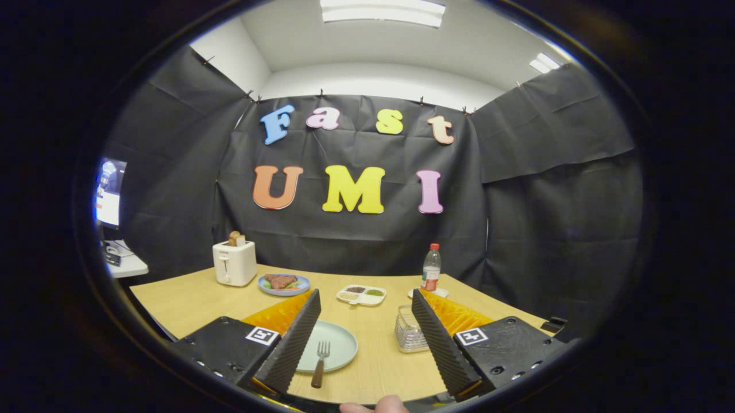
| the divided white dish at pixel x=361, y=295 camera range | 58 centimetres. |
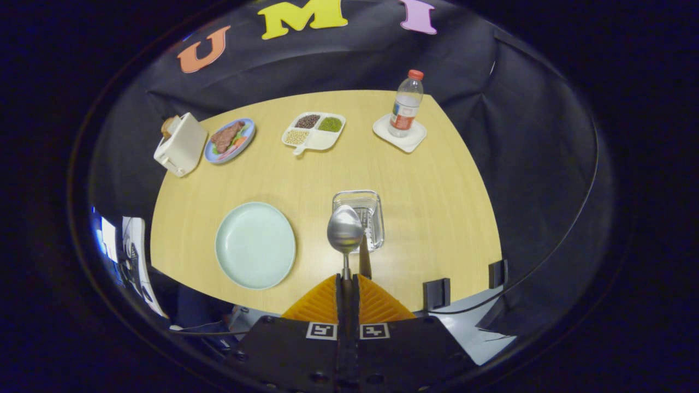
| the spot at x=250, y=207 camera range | 35 centimetres. |
